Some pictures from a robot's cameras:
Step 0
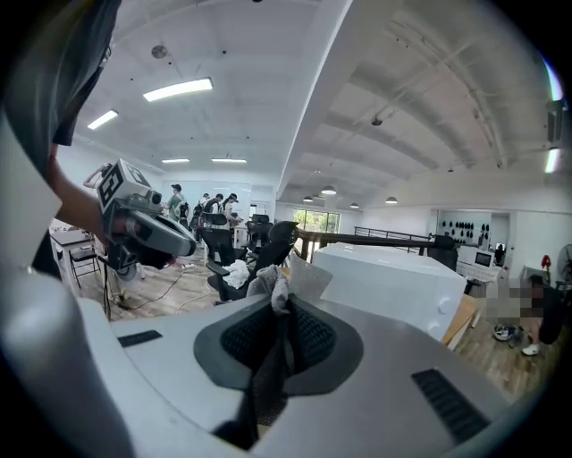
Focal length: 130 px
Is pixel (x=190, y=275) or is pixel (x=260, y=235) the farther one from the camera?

pixel (x=260, y=235)

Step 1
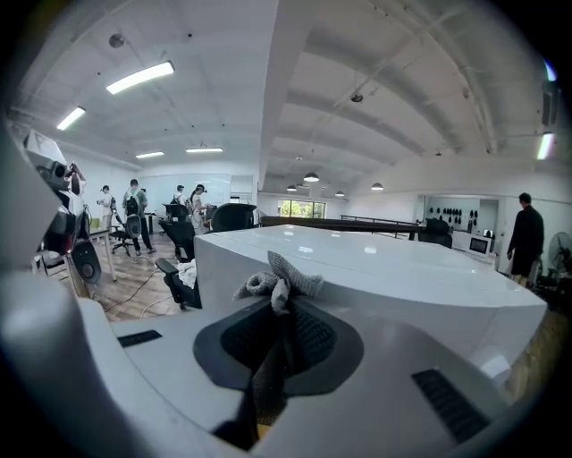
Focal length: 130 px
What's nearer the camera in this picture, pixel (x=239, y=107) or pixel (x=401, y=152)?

pixel (x=239, y=107)

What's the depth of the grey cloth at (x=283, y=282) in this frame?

0.3 ft

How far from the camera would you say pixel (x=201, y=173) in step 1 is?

14.9 ft

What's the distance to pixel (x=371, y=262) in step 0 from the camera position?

1.1 ft

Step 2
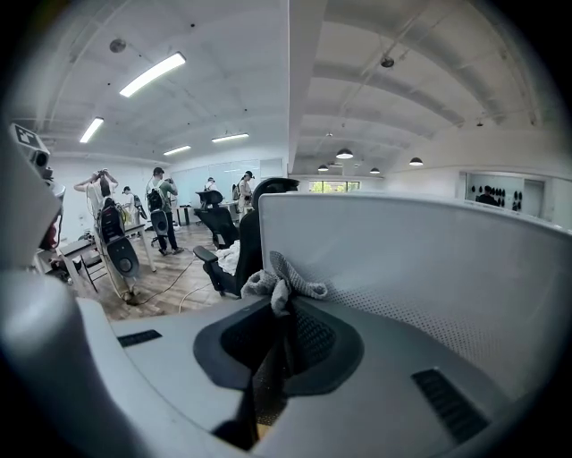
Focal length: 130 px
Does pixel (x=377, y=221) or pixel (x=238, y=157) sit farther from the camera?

pixel (x=238, y=157)

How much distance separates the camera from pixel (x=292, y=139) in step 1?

13.6 ft

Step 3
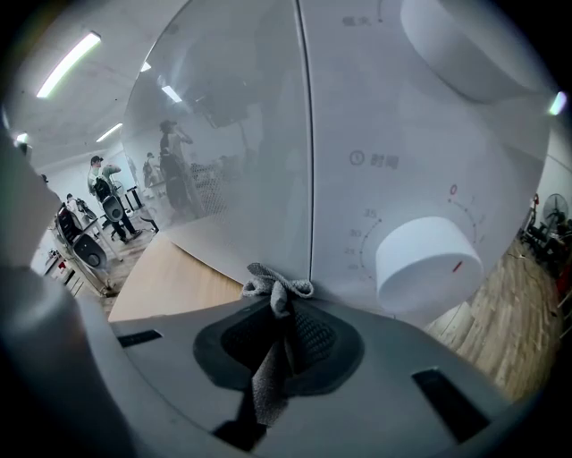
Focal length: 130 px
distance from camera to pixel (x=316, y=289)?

0.3 ft

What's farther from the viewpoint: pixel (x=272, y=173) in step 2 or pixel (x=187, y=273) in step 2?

pixel (x=272, y=173) in step 2

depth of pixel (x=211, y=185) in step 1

15.6 ft

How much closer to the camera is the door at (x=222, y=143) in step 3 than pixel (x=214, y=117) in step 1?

9.7 ft

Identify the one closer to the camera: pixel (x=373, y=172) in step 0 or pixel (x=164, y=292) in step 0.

pixel (x=164, y=292) in step 0

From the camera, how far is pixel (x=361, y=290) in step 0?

1.1 ft

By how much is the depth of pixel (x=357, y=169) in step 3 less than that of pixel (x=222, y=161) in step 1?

15.3 ft

